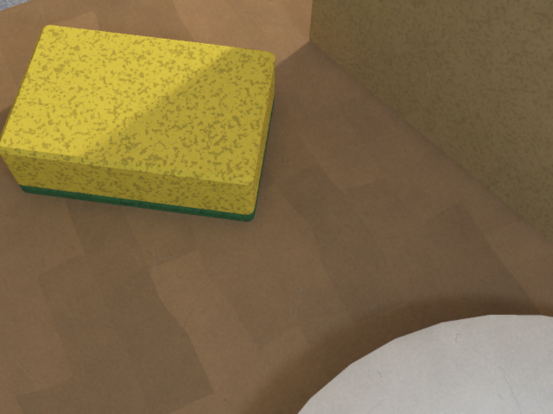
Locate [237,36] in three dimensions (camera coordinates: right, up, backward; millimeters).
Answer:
(-20, 86, -355)

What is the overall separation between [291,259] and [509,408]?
0.103 meters

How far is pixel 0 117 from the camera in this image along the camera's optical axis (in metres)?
0.329

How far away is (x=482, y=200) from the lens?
0.313 meters

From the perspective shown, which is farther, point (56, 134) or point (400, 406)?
point (56, 134)

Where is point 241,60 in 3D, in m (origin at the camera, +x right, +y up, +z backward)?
(-0.015, 0.063, -0.302)

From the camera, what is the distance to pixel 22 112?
287 millimetres

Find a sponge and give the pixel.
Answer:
[142,122]

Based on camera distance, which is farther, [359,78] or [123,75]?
[359,78]

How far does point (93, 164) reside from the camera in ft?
0.914

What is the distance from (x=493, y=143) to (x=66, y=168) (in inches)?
6.94

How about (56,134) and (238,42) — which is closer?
(56,134)

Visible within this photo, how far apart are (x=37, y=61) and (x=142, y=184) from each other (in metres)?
0.072

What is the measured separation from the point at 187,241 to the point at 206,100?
6.1cm

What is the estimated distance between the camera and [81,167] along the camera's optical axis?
0.925ft

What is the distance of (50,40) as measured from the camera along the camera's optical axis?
305 mm

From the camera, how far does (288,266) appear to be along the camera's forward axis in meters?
0.296

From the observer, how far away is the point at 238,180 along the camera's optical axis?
27.5 centimetres
